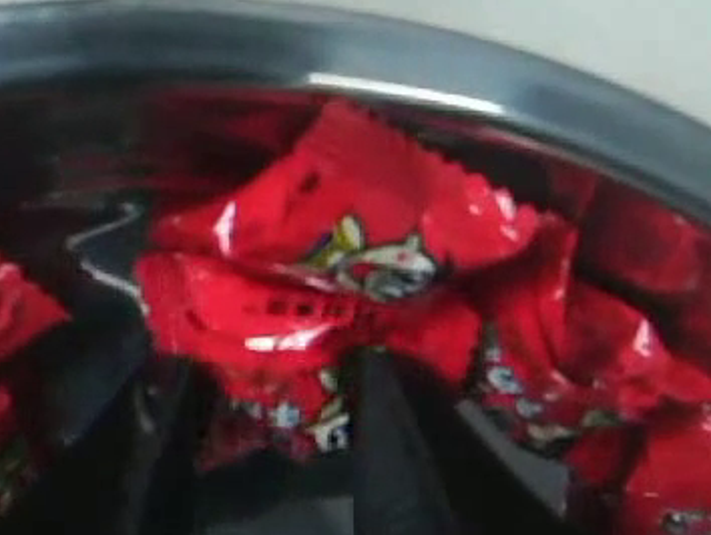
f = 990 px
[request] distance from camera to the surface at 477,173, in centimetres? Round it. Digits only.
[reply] 10
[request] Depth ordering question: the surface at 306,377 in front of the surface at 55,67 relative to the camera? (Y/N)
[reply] N
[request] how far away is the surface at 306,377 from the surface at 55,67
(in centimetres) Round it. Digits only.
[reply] 5
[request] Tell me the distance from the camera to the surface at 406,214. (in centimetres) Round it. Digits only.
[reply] 10
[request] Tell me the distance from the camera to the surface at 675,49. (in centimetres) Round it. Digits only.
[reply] 13
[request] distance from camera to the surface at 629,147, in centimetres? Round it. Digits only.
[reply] 10
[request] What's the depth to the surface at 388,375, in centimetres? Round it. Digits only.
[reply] 11
